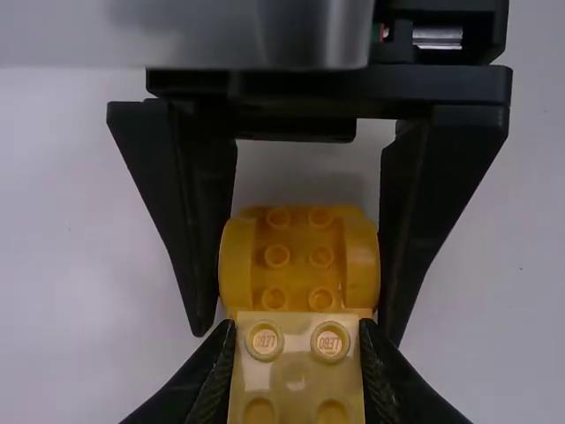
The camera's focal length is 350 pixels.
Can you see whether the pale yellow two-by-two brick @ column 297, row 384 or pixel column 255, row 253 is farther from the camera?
pixel column 255, row 253

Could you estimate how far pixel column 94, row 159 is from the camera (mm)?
180

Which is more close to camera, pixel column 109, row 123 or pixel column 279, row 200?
pixel column 109, row 123

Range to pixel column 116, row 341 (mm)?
135

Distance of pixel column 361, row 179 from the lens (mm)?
170

